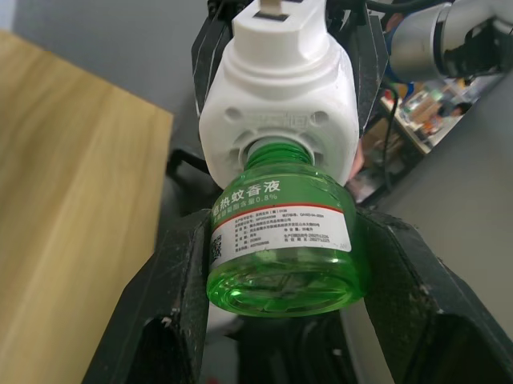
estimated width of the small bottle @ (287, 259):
34 mm
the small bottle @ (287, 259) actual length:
51 mm
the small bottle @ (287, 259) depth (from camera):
65 mm
